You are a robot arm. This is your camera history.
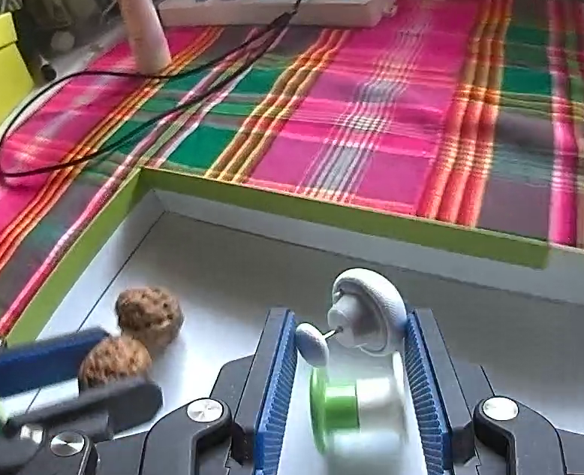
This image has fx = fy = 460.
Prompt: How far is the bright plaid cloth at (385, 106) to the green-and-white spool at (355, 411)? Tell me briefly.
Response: Best guess: 20.3 centimeters.

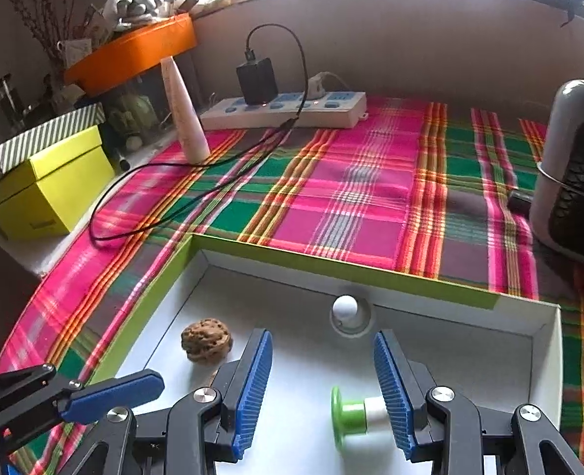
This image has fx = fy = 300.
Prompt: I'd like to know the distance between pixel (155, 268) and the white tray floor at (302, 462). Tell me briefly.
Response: About 20.0 centimeters apart.

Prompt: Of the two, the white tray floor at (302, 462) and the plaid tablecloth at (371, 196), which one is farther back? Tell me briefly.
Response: It would be the plaid tablecloth.

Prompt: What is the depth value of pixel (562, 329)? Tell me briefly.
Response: Its depth is about 12.8 centimeters.

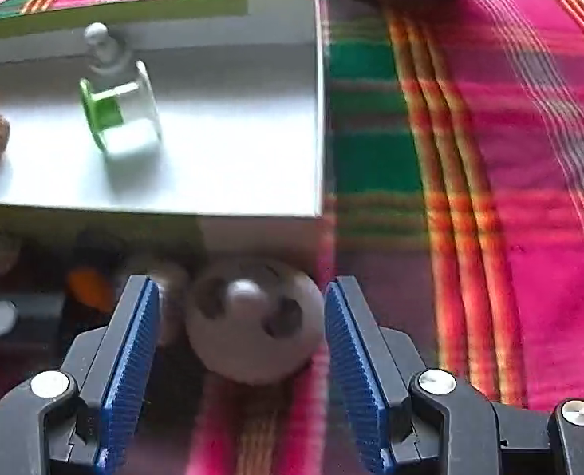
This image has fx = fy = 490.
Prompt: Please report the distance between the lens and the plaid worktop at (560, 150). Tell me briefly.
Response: The depth is 20.6 centimeters.

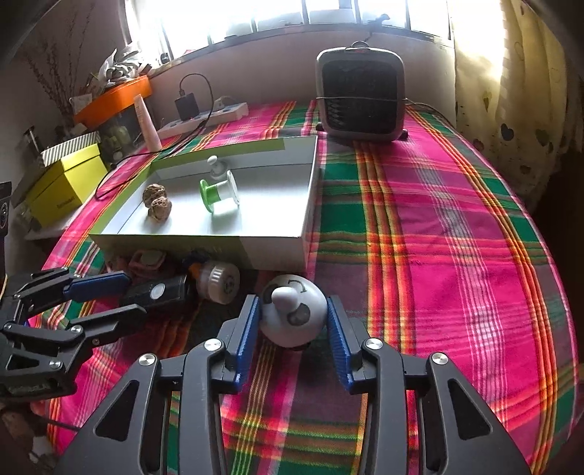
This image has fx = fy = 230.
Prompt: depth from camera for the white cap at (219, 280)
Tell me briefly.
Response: Maybe 12.9 centimeters.

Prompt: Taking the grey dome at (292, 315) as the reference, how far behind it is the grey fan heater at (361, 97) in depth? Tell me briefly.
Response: 11.4 centimeters more distance.

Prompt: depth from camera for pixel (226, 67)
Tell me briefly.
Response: The depth is 46.4 centimeters.

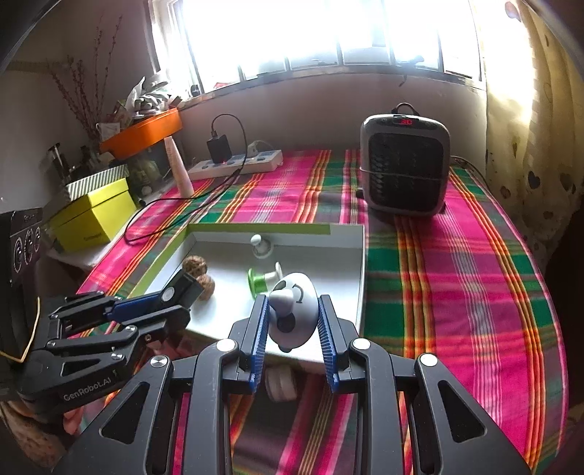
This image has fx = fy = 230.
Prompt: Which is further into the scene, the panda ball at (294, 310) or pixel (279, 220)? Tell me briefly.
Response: Pixel (279, 220) is deeper.

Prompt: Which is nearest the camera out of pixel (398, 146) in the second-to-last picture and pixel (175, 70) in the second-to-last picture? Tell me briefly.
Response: Pretty sure it's pixel (398, 146) in the second-to-last picture.

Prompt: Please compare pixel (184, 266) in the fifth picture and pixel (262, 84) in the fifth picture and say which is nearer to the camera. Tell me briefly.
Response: Pixel (184, 266) in the fifth picture is in front.

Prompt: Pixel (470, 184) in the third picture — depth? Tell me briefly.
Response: 19.6 centimeters.

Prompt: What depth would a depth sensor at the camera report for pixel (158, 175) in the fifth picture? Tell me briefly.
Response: I'd estimate 56.3 centimeters.

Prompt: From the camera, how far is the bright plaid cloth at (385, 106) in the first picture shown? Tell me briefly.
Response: The bright plaid cloth at (385, 106) in the first picture shown sits about 28.3 centimeters away.

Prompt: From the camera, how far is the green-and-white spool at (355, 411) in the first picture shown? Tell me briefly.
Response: Maybe 14.2 centimeters.

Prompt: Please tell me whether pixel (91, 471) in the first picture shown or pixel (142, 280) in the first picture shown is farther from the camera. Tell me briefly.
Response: Pixel (142, 280) in the first picture shown, it's more distant.

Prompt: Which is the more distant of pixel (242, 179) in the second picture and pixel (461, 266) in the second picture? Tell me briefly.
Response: Pixel (242, 179) in the second picture sits farther back.

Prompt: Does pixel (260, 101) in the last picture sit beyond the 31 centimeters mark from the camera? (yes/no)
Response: yes

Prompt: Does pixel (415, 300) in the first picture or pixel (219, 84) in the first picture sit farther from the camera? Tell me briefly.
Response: Pixel (219, 84) in the first picture is the more distant one.

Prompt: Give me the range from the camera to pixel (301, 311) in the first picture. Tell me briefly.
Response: Roughly 20.0 centimeters from the viewpoint.

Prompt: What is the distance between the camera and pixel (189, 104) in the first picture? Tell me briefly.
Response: Estimated at 33.7 centimeters.

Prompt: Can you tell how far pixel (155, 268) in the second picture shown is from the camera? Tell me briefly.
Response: 25.2 centimeters.

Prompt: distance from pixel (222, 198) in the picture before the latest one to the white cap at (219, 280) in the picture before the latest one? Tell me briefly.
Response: Somewhere around 9.8 centimeters.

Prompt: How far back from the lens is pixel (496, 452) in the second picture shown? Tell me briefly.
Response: About 5.3 centimeters.

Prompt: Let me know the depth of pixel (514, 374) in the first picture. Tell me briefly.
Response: 15.8 centimeters.

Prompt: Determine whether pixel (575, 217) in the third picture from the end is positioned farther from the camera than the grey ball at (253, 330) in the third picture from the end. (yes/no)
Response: yes

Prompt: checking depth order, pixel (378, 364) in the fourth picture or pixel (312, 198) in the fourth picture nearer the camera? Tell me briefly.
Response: The closer one is pixel (378, 364) in the fourth picture.

